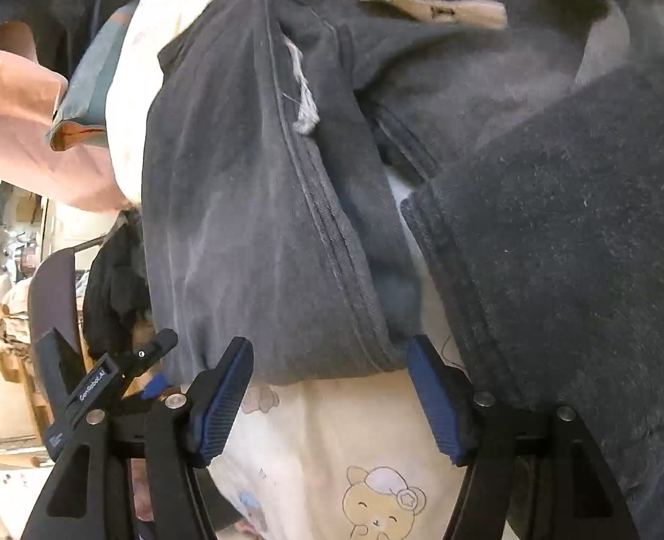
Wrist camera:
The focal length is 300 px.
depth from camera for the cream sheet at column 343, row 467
About 165 millimetres.
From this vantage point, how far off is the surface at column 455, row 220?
About 104 millimetres.
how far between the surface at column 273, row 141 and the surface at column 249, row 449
About 251 millimetres.
